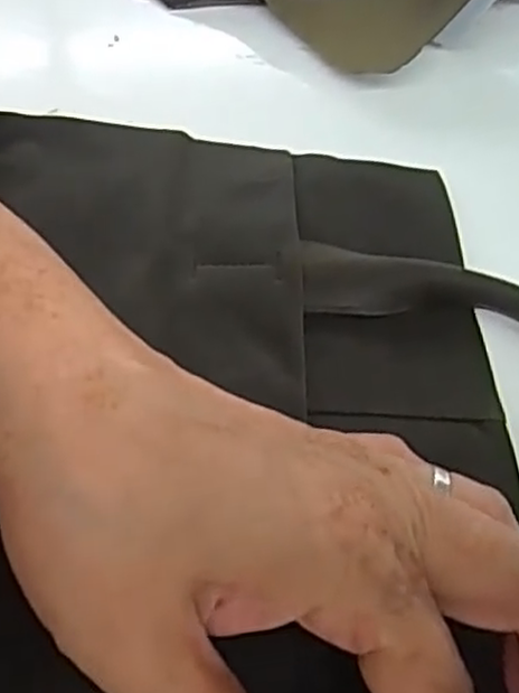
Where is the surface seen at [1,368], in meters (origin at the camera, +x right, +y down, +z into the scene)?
(-0.056, 0.004, 0.168)

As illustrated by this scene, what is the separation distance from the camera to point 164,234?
275 millimetres

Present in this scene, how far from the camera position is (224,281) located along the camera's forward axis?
0.271 m

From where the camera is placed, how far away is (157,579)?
0.164 metres

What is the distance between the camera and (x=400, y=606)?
0.551 ft

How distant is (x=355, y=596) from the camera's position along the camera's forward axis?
16.5cm

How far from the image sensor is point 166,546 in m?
0.164

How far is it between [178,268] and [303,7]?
0.595 ft

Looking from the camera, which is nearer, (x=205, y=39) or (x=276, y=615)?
(x=276, y=615)

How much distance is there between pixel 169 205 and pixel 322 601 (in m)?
0.164

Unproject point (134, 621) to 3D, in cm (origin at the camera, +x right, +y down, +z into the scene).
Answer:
(-2.5, 5.4, 16.5)

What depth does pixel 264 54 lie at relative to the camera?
14.53 inches

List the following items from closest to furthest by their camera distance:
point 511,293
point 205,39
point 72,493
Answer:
point 72,493 < point 511,293 < point 205,39

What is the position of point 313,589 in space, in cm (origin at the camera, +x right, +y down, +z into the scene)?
(1.0, 4.7, 16.5)

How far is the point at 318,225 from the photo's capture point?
29.3 centimetres

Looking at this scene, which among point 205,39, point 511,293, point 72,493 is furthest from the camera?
point 205,39

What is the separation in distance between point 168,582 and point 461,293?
16.1 centimetres

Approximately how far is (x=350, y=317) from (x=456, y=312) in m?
0.039

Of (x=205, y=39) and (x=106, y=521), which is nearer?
(x=106, y=521)

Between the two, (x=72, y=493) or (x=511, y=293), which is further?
(x=511, y=293)

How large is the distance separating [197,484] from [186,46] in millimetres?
280

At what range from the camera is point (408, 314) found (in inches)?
10.89
